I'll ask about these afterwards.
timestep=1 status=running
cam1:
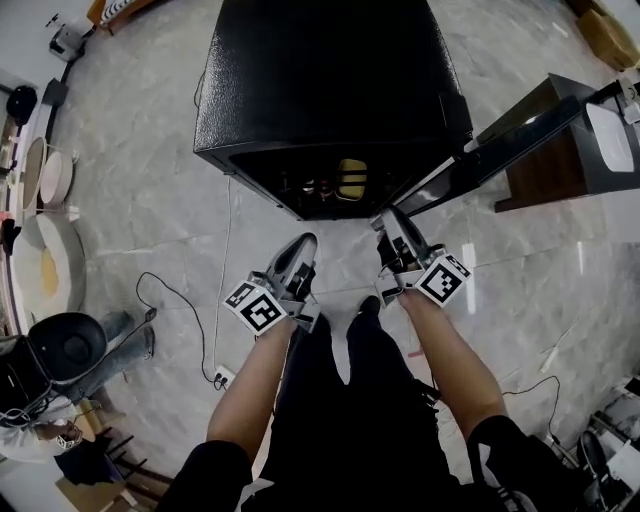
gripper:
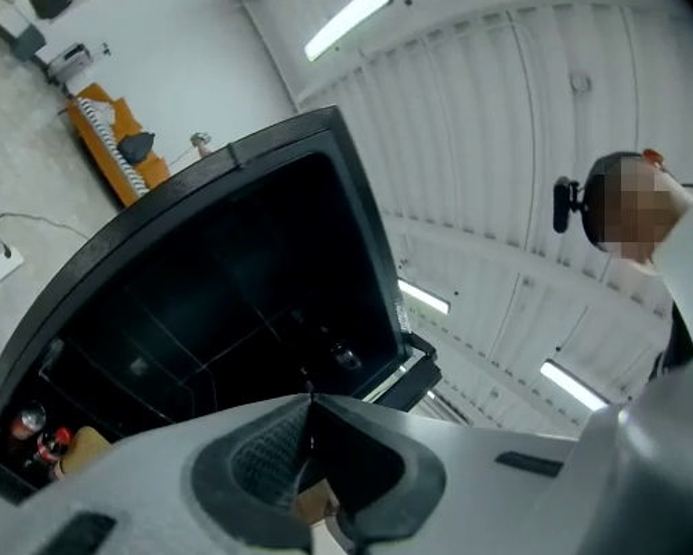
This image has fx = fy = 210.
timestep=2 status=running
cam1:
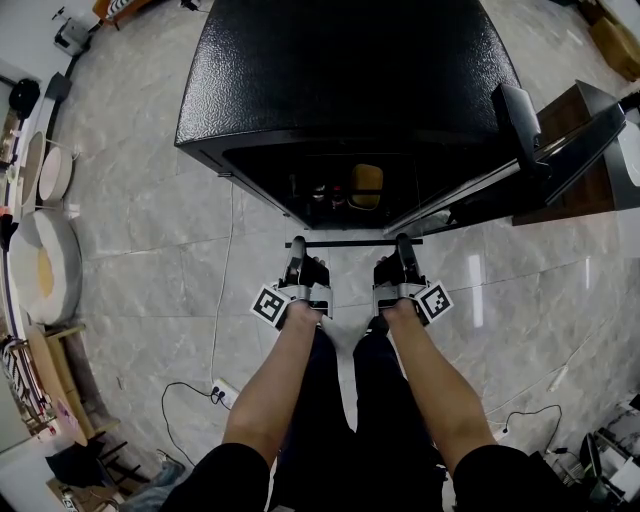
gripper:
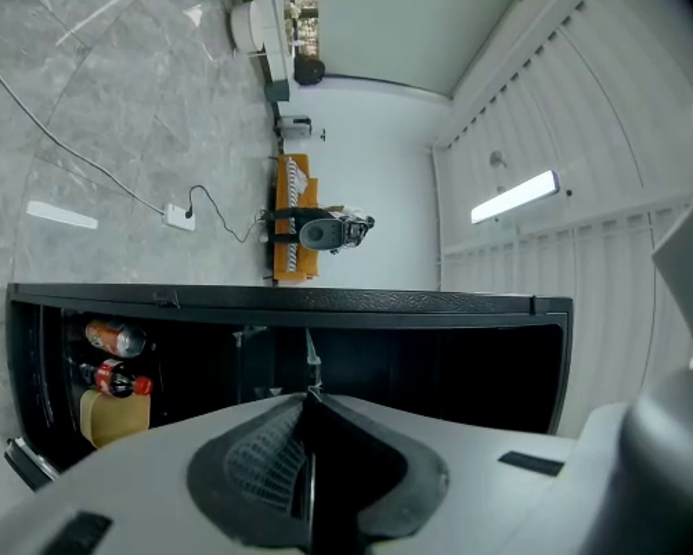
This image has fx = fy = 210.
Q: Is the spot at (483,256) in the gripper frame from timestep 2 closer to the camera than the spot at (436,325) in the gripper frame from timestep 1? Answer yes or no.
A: yes
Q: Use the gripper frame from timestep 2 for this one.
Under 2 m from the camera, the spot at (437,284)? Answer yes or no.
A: no
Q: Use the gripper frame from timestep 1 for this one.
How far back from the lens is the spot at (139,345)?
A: ~0.29 m
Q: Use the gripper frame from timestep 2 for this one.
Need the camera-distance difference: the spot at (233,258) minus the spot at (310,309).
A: ~1.33 m
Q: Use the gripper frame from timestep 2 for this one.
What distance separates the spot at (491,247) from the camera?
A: ~2.45 m
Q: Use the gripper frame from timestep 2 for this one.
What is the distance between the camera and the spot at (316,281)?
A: ~3.04 m
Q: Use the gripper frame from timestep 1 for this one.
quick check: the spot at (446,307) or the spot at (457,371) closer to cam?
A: the spot at (446,307)
